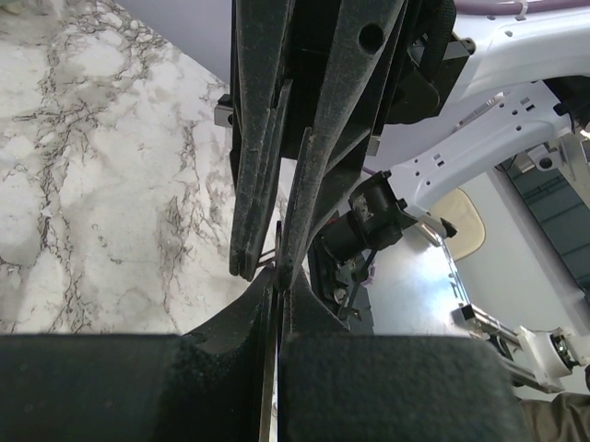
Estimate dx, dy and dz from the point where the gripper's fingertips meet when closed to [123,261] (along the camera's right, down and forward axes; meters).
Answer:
(-0.147, 0.013, 0.166)

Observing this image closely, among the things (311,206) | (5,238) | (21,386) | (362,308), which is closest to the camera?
(21,386)

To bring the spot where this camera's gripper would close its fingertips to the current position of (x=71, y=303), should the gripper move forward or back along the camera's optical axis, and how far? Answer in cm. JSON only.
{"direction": "forward", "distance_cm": 12.0}

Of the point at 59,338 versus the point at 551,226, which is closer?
the point at 59,338

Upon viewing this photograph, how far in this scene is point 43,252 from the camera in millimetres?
273

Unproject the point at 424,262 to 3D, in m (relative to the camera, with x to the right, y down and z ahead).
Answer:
(0.294, 0.086, 0.841)

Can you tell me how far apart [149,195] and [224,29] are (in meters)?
0.349

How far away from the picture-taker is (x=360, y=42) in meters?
0.113

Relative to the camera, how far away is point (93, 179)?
336mm

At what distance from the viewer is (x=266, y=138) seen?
0.109 meters

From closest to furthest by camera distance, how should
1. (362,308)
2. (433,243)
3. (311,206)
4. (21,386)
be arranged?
(21,386) < (311,206) < (362,308) < (433,243)

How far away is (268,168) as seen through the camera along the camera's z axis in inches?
4.23

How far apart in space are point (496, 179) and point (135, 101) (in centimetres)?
253.8

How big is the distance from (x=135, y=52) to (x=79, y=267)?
1.095ft

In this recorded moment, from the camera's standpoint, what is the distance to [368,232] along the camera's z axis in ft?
1.605

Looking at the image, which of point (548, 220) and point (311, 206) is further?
point (548, 220)

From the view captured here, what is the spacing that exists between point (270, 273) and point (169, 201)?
0.296 metres

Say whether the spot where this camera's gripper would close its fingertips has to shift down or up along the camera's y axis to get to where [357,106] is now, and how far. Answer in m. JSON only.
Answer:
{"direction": "up", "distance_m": 0.067}

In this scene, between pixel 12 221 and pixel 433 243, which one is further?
pixel 433 243

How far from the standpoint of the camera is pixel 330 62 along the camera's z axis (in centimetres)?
11.1

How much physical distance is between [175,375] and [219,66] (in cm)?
66.0

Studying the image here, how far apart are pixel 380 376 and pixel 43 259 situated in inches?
12.28

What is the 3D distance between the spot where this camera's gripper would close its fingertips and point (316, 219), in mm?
30

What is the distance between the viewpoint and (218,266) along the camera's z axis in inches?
15.40

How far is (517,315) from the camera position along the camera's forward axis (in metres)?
2.064

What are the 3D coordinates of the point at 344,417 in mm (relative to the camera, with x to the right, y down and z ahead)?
(4, 16, 30)

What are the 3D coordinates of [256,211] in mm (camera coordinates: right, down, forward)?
(-12, -4, 105)
